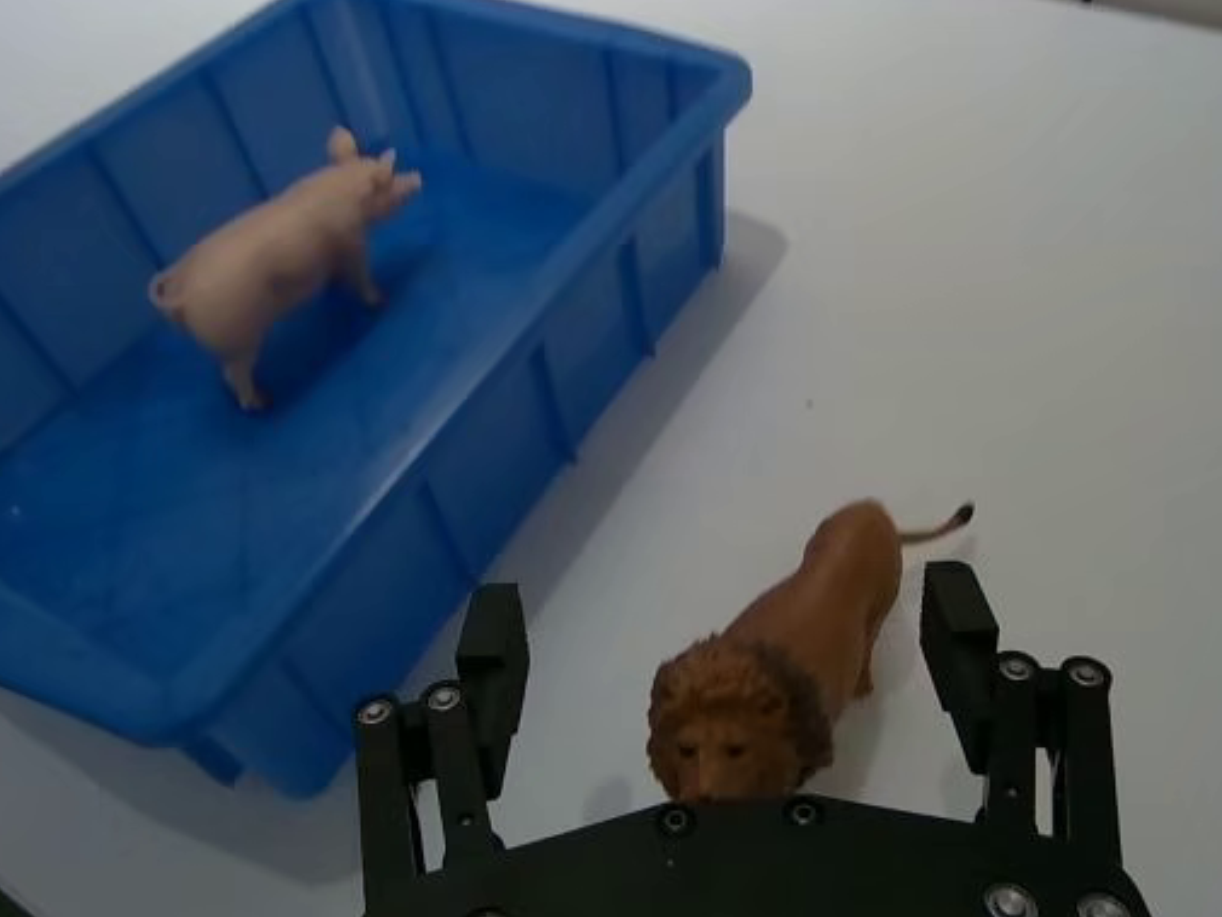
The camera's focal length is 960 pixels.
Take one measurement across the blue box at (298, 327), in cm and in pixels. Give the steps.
Physical span ≈ 18.0 cm
Endpoints: (53, 142), (534, 505)
Span in pixels = √((534 − 53)² + (505 − 142)²) = 603 px
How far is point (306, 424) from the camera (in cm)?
29.5
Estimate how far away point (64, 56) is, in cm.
46.9
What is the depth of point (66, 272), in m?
0.29
